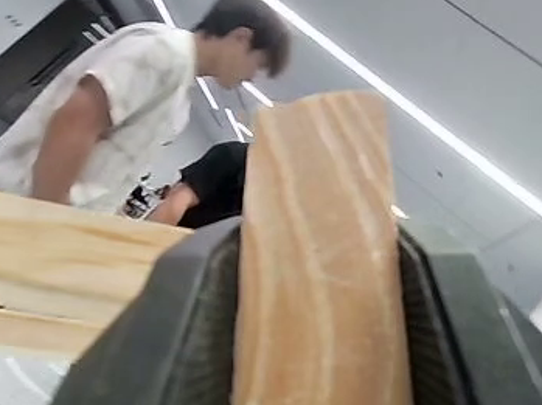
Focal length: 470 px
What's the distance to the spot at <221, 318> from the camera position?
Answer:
0.071 m
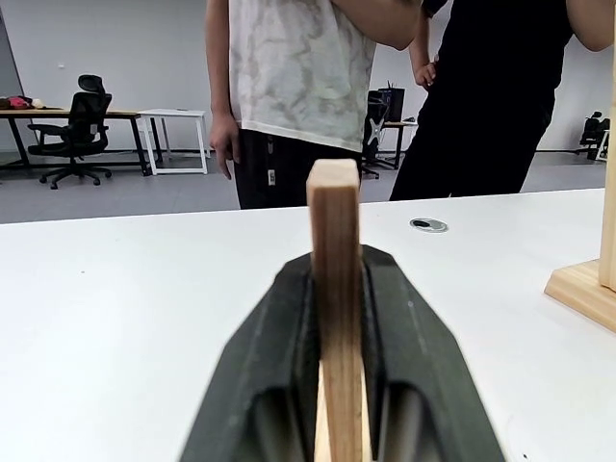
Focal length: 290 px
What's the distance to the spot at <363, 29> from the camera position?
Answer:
0.699 m
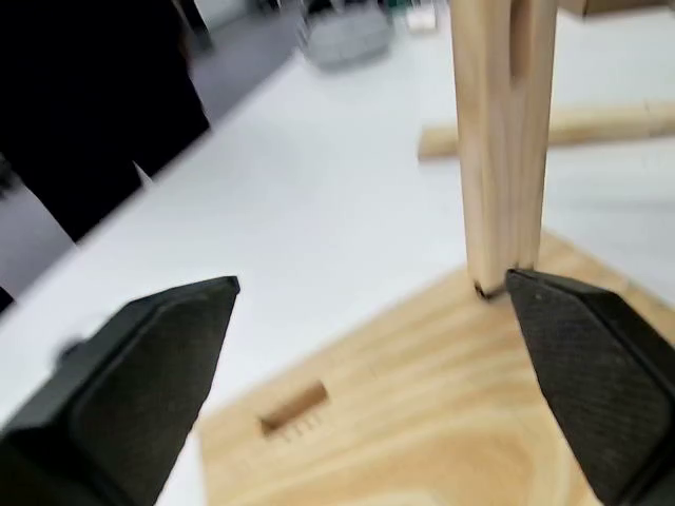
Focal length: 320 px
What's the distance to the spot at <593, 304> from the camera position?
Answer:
0.066 m
